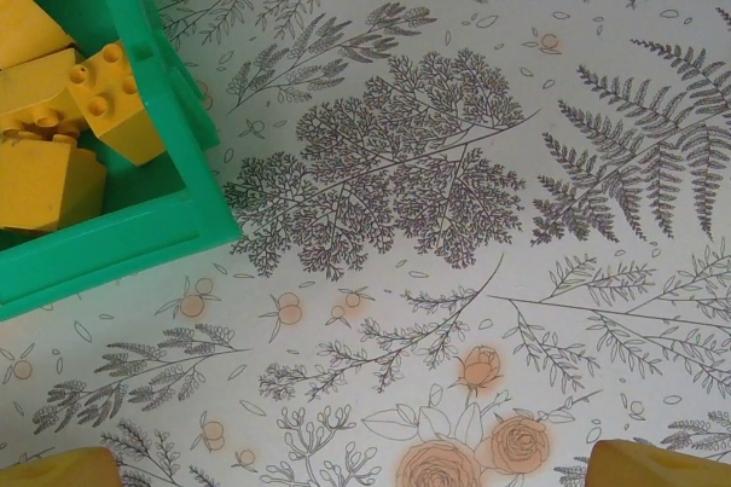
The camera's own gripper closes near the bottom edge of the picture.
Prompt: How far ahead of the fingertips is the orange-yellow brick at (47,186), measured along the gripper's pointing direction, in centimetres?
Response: 12.8

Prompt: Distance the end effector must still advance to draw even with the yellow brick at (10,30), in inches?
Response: 6.3

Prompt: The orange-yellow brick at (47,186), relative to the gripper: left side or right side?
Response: left

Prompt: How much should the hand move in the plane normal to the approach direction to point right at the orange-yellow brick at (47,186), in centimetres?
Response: left: 12.7; up: 2.8

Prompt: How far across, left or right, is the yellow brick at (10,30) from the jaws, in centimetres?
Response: left: 14.4

